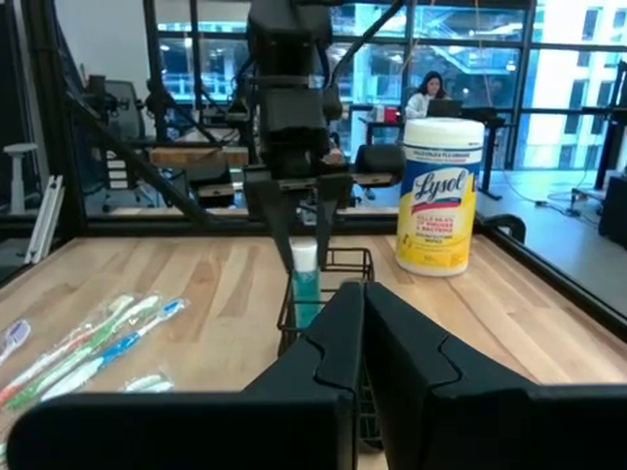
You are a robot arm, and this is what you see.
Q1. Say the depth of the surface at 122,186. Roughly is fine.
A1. 70 in

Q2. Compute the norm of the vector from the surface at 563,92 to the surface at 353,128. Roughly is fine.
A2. 92 in

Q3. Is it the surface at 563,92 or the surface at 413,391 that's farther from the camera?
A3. The surface at 563,92

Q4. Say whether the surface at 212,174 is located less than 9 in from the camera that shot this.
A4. No

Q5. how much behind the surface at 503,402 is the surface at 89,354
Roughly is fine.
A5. 15 in

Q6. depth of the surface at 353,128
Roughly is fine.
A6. 169 in

